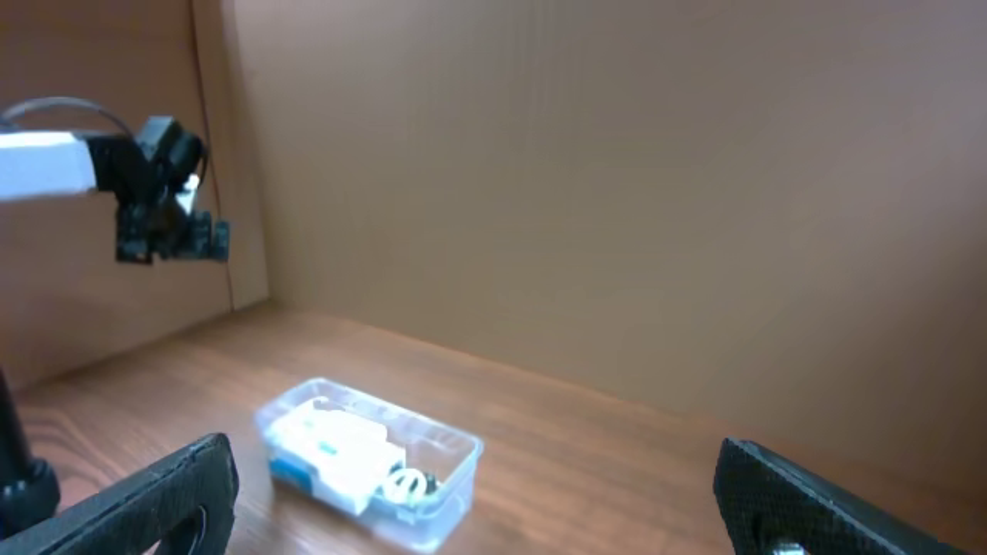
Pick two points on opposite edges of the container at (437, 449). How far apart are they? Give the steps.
Real span ~ 32.7 cm
Opposite edges: (254, 417), (471, 504)
Apparent span = sqrt((471 - 254)**2 + (504 - 417)**2) = 234 px
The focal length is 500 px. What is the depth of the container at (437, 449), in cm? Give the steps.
Distance from the camera = focal length * real span / apparent span = 500 * 32.7 / 234 = 69.9 cm
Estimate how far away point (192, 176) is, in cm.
65.7
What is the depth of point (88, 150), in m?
0.492
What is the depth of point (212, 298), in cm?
125.3
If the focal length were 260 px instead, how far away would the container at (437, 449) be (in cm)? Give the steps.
Distance from the camera = focal length * real span / apparent span = 260 * 32.7 / 234 = 36.3 cm
